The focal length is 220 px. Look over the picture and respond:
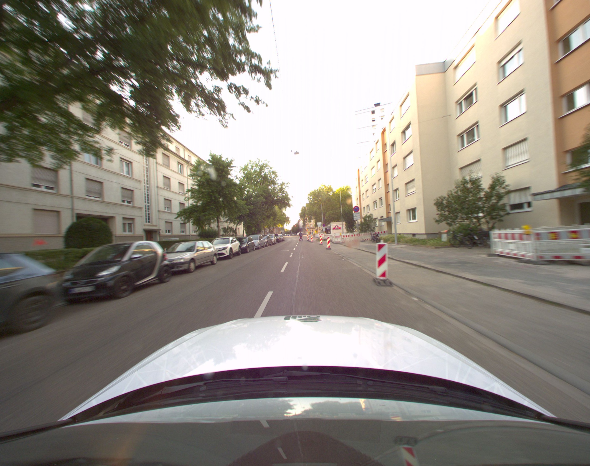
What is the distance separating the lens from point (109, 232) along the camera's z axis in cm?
1356

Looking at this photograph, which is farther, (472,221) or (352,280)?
(472,221)

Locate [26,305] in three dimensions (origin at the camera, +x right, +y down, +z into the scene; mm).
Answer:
(-4764, 1274, 3865)

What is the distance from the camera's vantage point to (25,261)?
407cm

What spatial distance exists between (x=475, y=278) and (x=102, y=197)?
26.9m

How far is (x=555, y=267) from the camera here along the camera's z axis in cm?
644

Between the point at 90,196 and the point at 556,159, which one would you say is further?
the point at 90,196

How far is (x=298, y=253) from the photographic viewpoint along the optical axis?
17001 millimetres

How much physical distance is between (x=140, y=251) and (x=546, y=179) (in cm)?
1906

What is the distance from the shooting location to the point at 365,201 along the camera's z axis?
4301 centimetres

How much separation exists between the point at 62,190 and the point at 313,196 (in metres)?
61.2

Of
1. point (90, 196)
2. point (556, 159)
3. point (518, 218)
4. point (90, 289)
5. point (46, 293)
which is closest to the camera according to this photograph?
point (46, 293)

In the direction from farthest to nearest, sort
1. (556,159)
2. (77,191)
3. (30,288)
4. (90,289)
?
1. (77,191)
2. (556,159)
3. (90,289)
4. (30,288)

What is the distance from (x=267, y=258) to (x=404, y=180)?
18.2 metres

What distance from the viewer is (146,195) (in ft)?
86.2

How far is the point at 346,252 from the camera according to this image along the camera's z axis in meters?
16.5

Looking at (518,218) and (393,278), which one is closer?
(393,278)

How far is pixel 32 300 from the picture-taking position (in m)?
3.98

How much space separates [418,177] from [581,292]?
1820 centimetres

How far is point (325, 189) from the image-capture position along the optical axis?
78388 mm

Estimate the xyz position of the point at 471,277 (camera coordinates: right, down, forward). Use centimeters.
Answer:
(477, 124, 609)

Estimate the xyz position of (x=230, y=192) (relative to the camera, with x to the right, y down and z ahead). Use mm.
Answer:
(-6966, -3952, 22463)

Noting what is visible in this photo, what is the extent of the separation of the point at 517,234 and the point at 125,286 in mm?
12852
